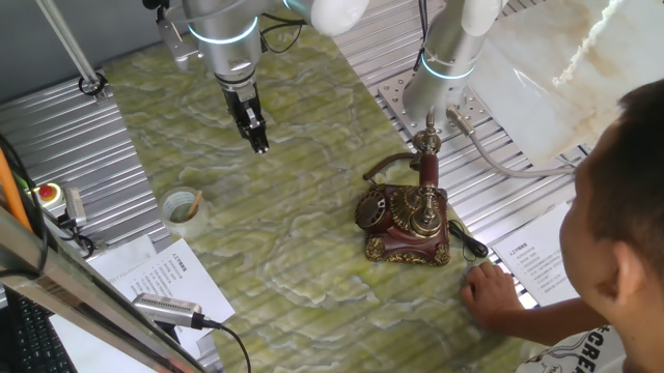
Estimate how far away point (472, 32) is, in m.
0.967
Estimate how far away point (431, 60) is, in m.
1.073
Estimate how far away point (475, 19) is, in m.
0.924
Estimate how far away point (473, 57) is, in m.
1.049
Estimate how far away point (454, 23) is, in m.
0.959
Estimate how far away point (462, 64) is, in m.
1.052
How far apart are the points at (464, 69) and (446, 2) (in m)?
0.176
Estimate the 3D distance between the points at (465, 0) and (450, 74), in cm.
20.7
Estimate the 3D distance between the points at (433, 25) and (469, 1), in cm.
14.5
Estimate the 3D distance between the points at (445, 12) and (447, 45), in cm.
6.9
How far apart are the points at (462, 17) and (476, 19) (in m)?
0.028
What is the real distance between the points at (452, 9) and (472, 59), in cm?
15.1
